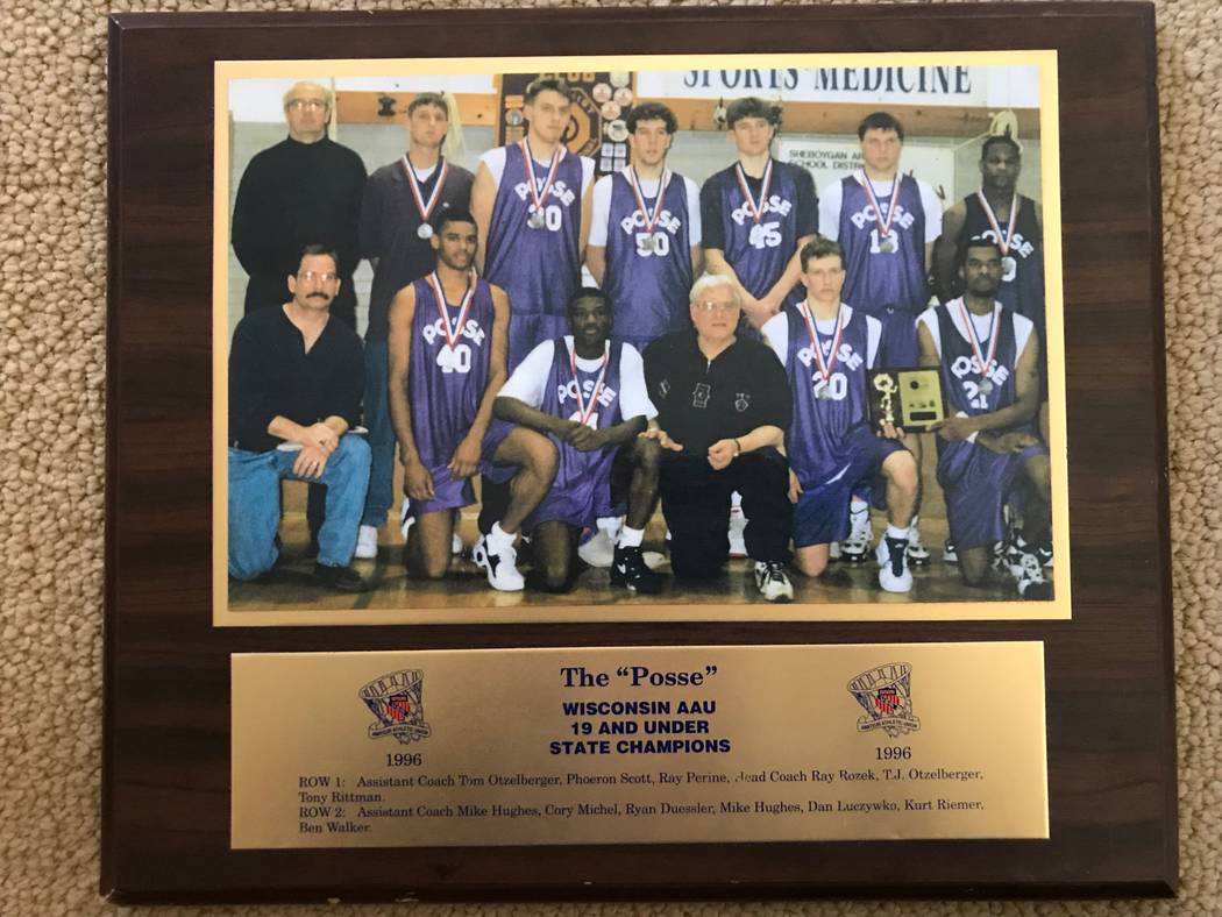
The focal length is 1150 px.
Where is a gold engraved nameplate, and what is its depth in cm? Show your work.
Position in the image: (640, 746)
Opposite edges: (237, 752), (1044, 740)
Apparent size = √((1044 - 237)² + (752 - 740)²) = 807 px
Physical size ≈ 17.8 cm
Distance from the camera = focal length × physical size / apparent size = 1150 × 17.8 / 807 = 25.4 cm
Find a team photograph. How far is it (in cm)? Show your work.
Position in the image: (641, 340)
Opposite edges: (214, 340), (1057, 340)
Apparent size = 1057 - 214 = 843 px
Physical size ≈ 19.1 cm
Distance from the camera = focal length × physical size / apparent size = 1150 × 19.1 / 843 = 26.1 cm
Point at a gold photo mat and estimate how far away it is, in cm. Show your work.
Position in the image: (646, 612)
Opposite edges: (213, 343), (1061, 375)
Apparent size = √((1061 - 213)² + (375 - 343)²) = 849 px
Physical size ≈ 19.1 cm
Distance from the camera = focal length × physical size / apparent size = 1150 × 19.1 / 849 = 25.9 cm
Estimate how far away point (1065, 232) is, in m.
0.26
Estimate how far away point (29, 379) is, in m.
0.26
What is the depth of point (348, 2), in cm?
26.6
